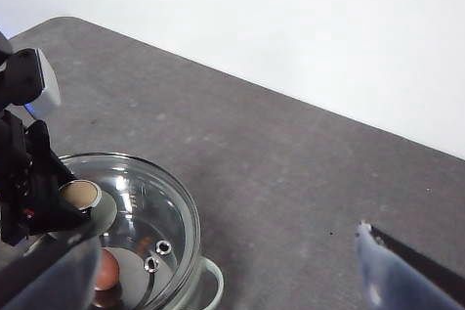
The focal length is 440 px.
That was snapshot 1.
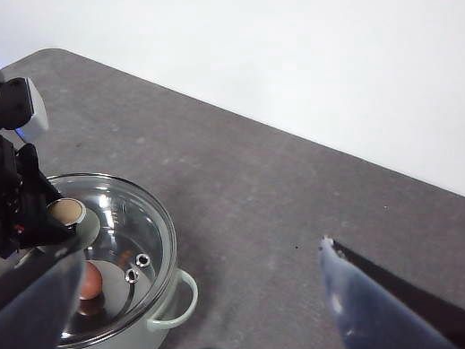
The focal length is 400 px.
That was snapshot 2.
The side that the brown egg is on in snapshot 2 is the left.
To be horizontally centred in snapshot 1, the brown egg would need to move right.
